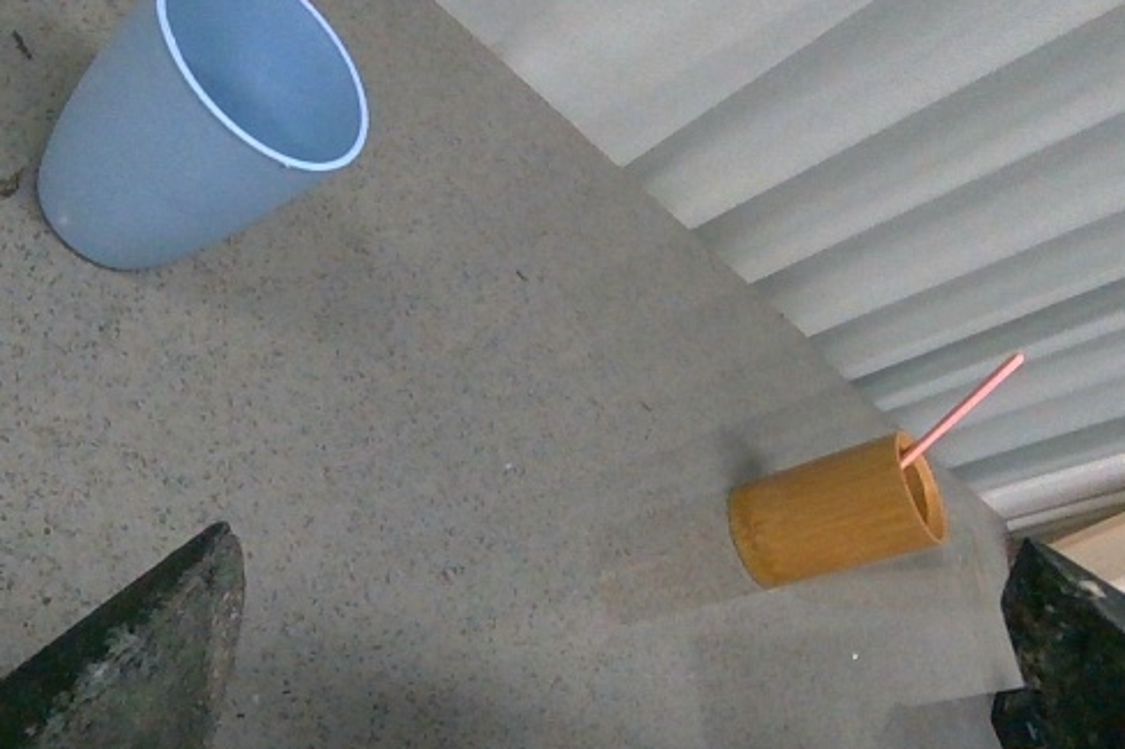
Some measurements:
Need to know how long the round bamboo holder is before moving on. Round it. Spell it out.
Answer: six inches
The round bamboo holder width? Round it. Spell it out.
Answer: three inches
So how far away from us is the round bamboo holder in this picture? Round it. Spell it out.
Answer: twenty-four inches
